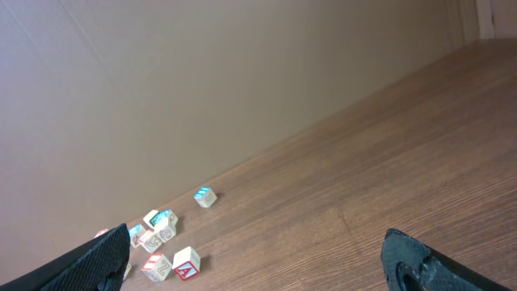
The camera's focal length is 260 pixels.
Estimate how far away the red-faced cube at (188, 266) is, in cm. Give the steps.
True size ≈ 4.1 cm
Edges: (180, 250), (193, 276)
Size in the image = √((193 - 180)² + (276 - 250)²) = 29 px
Depth = focal length · true size / size in the image = 260 · 4.1 / 29 = 36.8 cm
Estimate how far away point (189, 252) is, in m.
0.391
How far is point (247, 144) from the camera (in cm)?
63.5
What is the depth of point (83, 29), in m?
0.516
